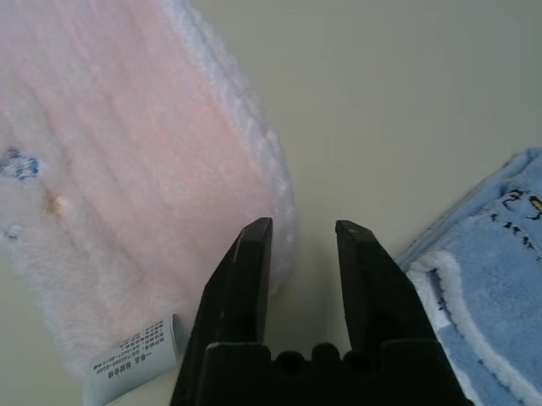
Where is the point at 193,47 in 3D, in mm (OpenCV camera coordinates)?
(-34, -74, 159)

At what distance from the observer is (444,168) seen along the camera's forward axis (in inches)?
8.09

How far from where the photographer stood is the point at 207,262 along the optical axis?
13.2 cm

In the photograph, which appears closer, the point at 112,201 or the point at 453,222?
the point at 112,201

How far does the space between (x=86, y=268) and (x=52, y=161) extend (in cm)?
4.5

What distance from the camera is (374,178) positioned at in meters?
0.185

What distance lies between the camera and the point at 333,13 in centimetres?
19.8

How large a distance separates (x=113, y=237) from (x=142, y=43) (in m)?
0.090

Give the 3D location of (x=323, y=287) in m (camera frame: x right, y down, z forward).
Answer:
(0.028, 0.042, 0.162)

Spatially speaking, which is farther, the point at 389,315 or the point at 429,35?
the point at 429,35

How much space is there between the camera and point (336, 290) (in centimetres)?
16.4

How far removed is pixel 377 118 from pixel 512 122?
12.4 cm

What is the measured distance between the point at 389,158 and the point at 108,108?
14.8 cm

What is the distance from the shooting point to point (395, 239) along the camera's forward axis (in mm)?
182

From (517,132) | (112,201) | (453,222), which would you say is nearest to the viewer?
(112,201)

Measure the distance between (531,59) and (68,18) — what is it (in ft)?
1.065

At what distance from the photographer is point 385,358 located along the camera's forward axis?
0.062m

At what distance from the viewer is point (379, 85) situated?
7.86 inches

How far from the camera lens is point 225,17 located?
17.1 centimetres

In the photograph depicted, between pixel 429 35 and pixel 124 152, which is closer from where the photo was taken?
pixel 124 152

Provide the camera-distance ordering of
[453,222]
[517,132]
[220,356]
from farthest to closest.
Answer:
[517,132] > [453,222] > [220,356]

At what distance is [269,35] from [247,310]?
154mm

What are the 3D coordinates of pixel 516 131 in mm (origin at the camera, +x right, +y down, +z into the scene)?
(183, -52, 239)
